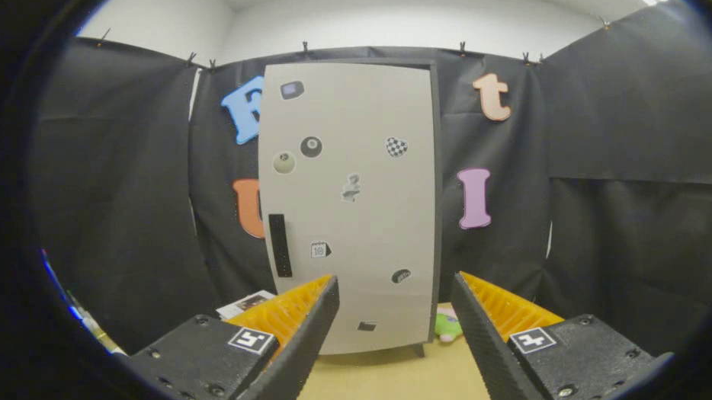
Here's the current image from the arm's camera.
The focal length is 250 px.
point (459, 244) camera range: 1102 millimeters
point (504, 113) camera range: 996 millimeters
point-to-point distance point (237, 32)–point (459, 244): 1999 millimeters
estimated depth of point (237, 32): 1148 millimeters
